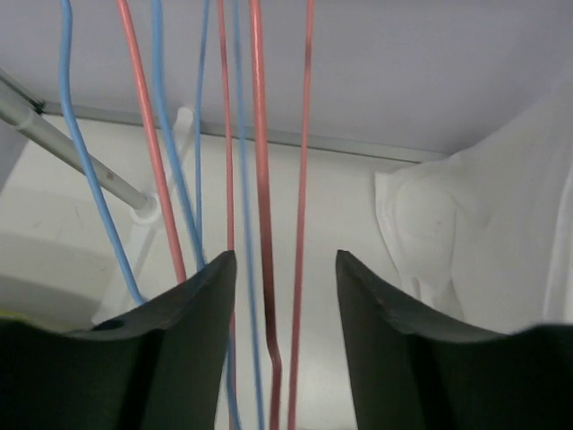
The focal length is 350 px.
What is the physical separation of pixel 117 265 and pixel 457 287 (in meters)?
0.478

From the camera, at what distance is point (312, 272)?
486 mm

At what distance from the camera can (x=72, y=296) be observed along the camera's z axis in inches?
20.74

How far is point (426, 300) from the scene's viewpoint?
45.1 cm

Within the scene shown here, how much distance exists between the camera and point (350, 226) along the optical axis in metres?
0.501

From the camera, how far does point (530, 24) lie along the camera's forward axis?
1.044ft

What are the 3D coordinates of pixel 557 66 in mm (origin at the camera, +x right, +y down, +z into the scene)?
(273, -155, 351)

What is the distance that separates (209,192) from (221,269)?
17.70 inches

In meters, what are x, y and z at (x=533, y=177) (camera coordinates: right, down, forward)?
(0.216, -0.037, 0.304)

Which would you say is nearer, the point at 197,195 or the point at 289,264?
the point at 289,264

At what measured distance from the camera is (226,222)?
1.745 feet

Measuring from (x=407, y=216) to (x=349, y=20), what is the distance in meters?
0.264

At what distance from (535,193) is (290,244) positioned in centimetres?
30.2

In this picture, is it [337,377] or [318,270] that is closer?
[337,377]

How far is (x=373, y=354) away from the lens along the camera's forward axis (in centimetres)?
8.4

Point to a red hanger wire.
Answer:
(261, 179)

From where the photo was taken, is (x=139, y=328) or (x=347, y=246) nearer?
(x=139, y=328)

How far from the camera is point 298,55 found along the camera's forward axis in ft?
1.376
